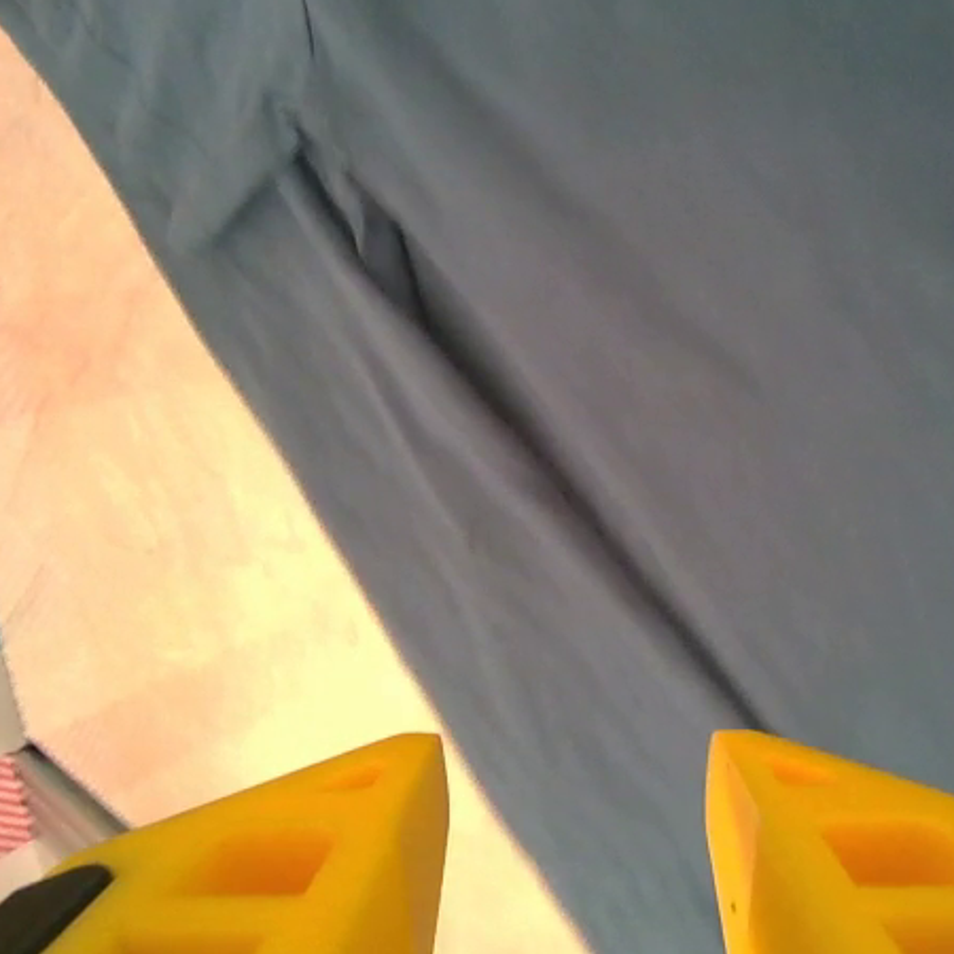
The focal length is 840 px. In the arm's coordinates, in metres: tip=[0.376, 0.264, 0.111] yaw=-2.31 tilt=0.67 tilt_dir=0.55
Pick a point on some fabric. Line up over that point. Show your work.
Fabric: pixel (719, 361)
Spot straight below the gripper: (862, 527)
Gap right in the image ≈ -0.033 m
Gap up in the image ≈ 0.030 m
Image right, in the arm's axes = (cos(yaw), sin(yaw)) = (cos(-2.31), sin(-2.31)) = (-0.674, -0.739)
Image up, in the arm's axes = (-sin(yaw), cos(yaw)) = (0.739, -0.674)
Move = gap right × image right + gap up × image up = -0.033 × (-0.674, -0.739) + 0.030 × (0.739, -0.674) = (0.044, 0.004) m
Target = tip + move = (0.376, 0.264) + (0.044, 0.004) = (0.420, 0.268) m
Distance to move = √(0.044² + 0.004²) = 0.044 m
Lined up before the move (within 0.02 m)? 0.044 ≥ 0.02, so no
